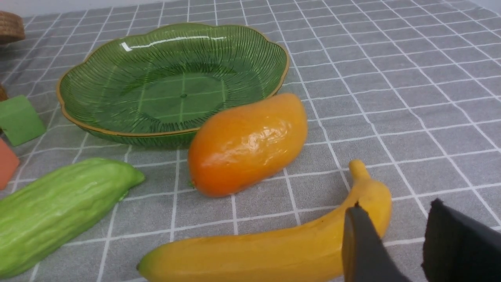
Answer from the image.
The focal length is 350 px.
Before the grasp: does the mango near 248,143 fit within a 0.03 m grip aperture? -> No
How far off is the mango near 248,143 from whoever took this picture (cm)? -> 26.8 cm
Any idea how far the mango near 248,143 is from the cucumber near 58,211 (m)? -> 0.140 m
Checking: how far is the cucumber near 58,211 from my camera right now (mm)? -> 245 mm
